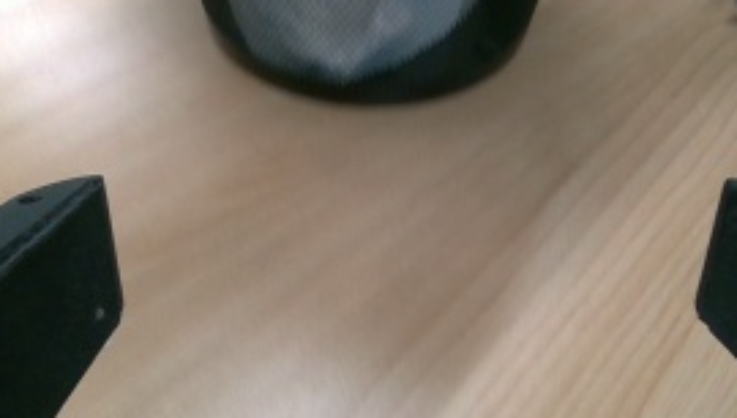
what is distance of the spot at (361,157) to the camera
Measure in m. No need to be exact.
0.27 meters.

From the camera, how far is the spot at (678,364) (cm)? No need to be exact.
The camera is 22 centimeters from the spot at (678,364).

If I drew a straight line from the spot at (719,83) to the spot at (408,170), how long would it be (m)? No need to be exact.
Looks like 0.19 meters.

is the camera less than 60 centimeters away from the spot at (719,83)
yes

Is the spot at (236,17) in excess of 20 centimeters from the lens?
yes

